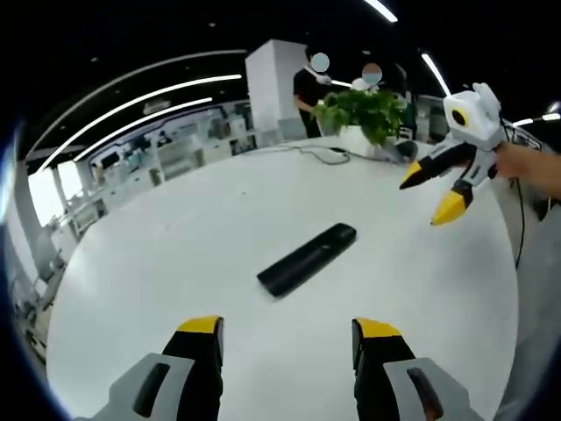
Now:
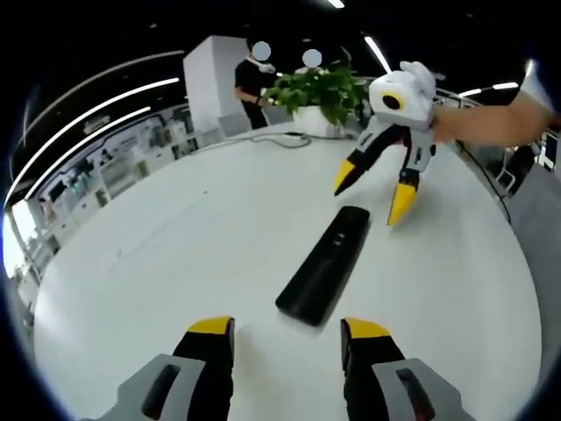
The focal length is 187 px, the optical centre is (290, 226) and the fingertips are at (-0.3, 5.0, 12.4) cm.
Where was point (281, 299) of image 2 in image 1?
[262, 275]
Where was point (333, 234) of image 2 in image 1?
[319, 245]
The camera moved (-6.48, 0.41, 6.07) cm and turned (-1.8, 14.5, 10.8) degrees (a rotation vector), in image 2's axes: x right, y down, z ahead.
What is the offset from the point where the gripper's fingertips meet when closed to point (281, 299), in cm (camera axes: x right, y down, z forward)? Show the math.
Same point in image 1: (262, 275)
Lens distortion: small
With the camera's turn undone = (262, 275) rotated by (1.8, -14.5, -10.8) degrees = (221, 281)
Shift in x = 221 - 281 = -60 px
Pixels from centre = 221 - 290 = -69 px
Depth = (focal length * move right - pixels from centre * move ahead) / shift = (187 * (-6.48) - (-69) * 6.07) / (-60) = (-1211.76 - (-418.83)) / (-60) = -792.93 / (-60) = 13.2 cm
Right of the camera: about -0.6 cm
Down from the camera: about 5.4 cm
From the fingertips = (right, down, depth) - fingertips = (-0.6, 5.4, 13.2) - (-0.3, 5.0, 12.4) = (-0.3, 0.4, 0.8) cm
Between the fingers? maybe
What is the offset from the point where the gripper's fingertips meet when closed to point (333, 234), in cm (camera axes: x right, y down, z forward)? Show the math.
Same point in image 1: (319, 245)
Lens distortion: small
With the camera's turn undone = (319, 245) rotated by (1.8, -14.5, -10.8) degrees = (274, 238)
Shift in x = 274 - 333 = -59 px
Pixels from centre = 274 - 290 = -16 px
Depth = (focal length * move right - pixels from centre * move ahead) / shift = (187 * (-6.48) - (-16) * 6.07) / (-59) = (-1211.76 - (-97.12)) / (-59) = -1114.64 / (-59) = 18.9 cm
Right of the camera = (x - centre x) * depth / focal length = (333 - 290) * 18.9 / 187 = 4.3 cm
Down from the camera = (y - centre y) * depth / focal length = (234 - 226) * 18.9 / 187 = 0.8 cm
From the fingertips = (right, down, depth) - fingertips = (4.3, 0.8, 18.9) - (-0.3, 5.0, 12.4) = (4.6, -4.2, 6.5) cm
Between the fingers? no
